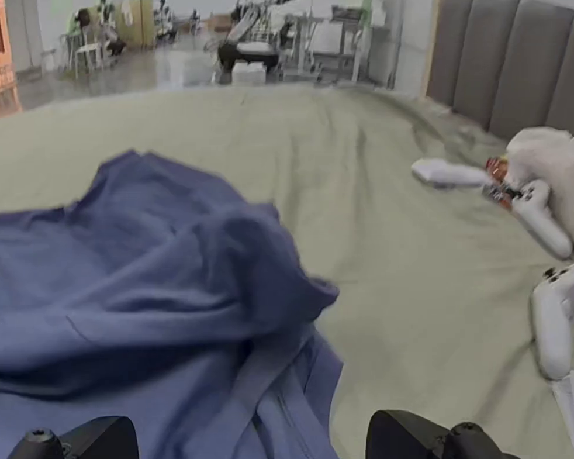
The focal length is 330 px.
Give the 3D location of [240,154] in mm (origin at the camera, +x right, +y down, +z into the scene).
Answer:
(-63, -105, 454)

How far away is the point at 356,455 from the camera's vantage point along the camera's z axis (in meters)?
0.15

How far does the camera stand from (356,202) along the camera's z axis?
36.6cm

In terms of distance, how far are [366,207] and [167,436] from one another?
0.30m

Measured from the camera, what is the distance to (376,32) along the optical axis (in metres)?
3.35

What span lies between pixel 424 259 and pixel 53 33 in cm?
704.7

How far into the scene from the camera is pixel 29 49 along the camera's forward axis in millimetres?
4280

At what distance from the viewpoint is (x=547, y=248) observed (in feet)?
1.12

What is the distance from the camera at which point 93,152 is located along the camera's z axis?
0.46m

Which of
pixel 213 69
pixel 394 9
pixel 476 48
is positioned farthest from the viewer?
pixel 213 69

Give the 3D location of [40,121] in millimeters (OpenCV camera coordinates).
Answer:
(-593, -287, 643)

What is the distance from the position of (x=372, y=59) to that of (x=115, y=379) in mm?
4212

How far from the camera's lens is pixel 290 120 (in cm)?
59.1

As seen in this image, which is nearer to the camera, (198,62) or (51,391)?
(51,391)

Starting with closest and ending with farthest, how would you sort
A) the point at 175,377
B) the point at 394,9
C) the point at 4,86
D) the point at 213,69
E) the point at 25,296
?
1. the point at 175,377
2. the point at 25,296
3. the point at 394,9
4. the point at 213,69
5. the point at 4,86

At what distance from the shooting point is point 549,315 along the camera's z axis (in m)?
0.23

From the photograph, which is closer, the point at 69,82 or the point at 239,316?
the point at 239,316

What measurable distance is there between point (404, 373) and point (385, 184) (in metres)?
0.26

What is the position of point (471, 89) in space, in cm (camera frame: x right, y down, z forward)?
(45.9, -35.6, 71.1)

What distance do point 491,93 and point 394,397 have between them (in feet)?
2.43

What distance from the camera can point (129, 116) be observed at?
0.62 m

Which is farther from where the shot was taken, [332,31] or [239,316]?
[332,31]

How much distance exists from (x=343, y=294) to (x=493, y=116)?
66.2cm
